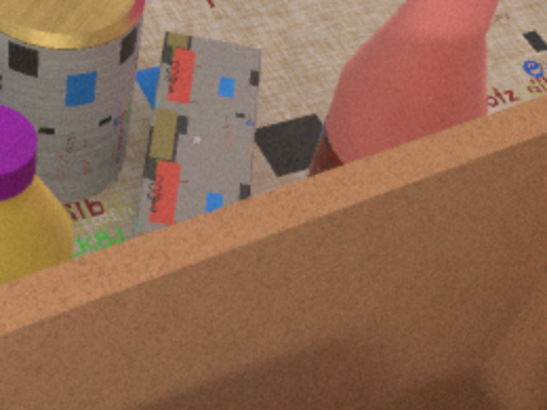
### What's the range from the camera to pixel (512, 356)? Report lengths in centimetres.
47.1 centimeters

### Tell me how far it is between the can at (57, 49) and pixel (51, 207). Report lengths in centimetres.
10.7 centimeters

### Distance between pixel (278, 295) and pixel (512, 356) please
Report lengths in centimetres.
17.6 centimeters

